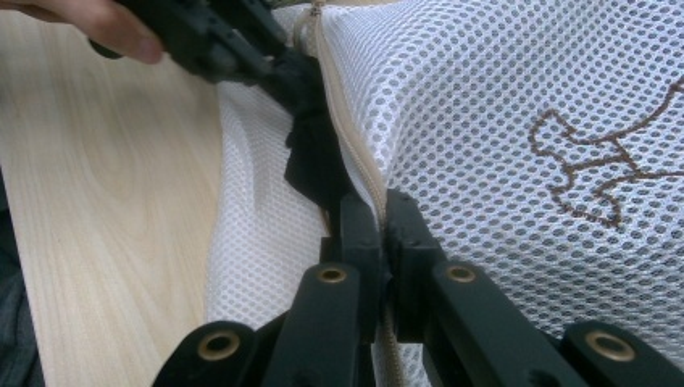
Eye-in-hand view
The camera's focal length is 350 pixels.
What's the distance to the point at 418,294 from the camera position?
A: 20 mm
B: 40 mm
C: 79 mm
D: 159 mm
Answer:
C
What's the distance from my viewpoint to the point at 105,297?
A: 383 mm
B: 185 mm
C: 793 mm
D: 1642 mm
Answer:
B
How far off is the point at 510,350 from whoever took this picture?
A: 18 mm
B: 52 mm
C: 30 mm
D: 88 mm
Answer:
B
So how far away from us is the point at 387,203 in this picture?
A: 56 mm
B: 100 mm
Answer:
B
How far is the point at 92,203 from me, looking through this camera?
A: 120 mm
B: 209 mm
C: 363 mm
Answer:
B
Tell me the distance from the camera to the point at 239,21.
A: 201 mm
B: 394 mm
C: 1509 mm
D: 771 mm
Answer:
A
